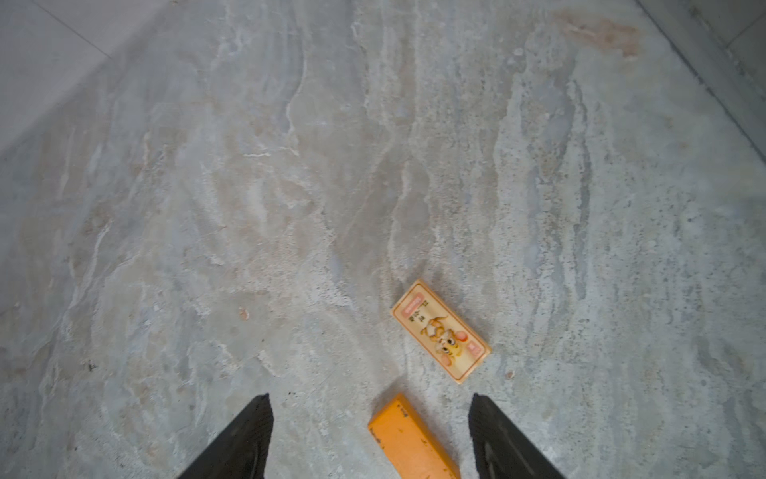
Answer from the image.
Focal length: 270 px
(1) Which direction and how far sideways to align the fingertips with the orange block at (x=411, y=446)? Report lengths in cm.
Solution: Right: 2.8 cm
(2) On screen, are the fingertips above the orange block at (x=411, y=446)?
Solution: Yes
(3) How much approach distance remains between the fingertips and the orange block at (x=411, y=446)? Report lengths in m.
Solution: 0.039 m
